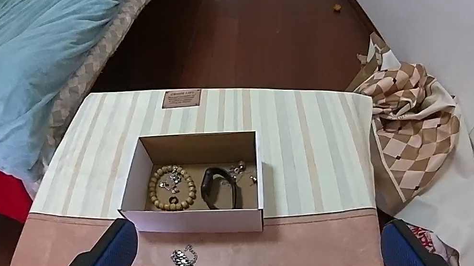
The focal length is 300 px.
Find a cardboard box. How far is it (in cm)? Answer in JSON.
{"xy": [195, 152], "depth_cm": 43.2}
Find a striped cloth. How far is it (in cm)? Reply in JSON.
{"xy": [312, 134], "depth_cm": 48.7}
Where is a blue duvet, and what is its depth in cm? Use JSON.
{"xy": [30, 20], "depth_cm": 62.9}
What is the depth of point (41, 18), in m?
0.605
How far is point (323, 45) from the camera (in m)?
1.450
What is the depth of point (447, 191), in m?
0.687
